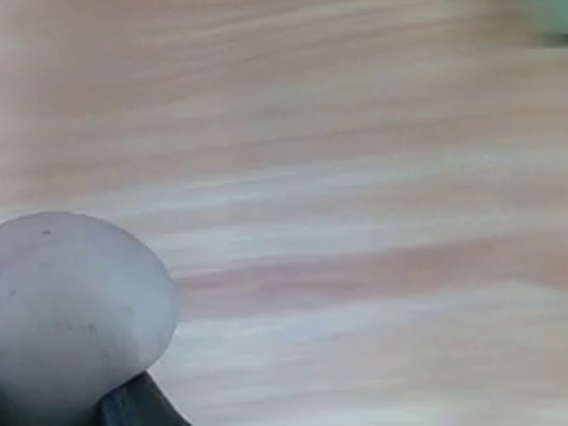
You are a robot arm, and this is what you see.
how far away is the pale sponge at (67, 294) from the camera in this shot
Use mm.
About 120 mm.

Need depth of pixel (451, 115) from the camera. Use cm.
I'd say 29.1 cm.

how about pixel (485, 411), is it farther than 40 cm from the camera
no

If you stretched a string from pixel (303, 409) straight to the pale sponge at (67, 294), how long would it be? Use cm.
I get 17.5 cm.

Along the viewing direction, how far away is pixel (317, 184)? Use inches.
That's 11.1 in.

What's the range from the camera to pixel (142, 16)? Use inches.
It's about 10.3 in away.

